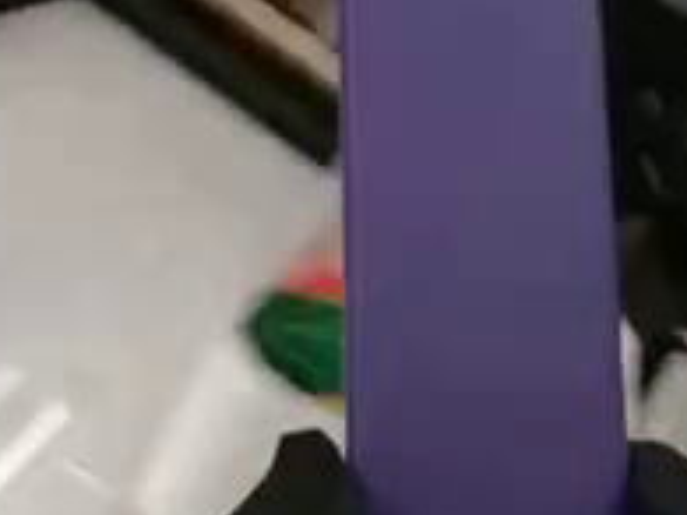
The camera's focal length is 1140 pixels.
The purple bar seen at (473, 259): more than 0.06 m from the lens or not? (yes/no)

yes

Please estimate how far the spot at pixel (593, 319) lies from the purple bar seen at (473, 259). Answer in a sentence.

The real-world distance between the spot at pixel (593, 319) and the purple bar seen at (473, 259) is approximately 0.011 m.

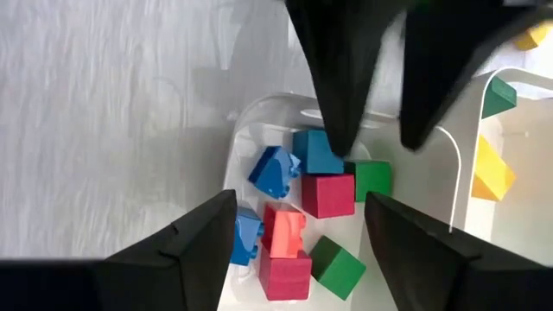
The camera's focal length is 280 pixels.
The spot at pixel (340, 71): more than 0.19 m from the lens or not? (yes/no)

no

Please estimate how far the spot at pixel (194, 105) lies from the spot at pixel (338, 60). Answer in a sentence.

The real-world distance between the spot at pixel (194, 105) and the spot at pixel (338, 60) is approximately 0.131 m.

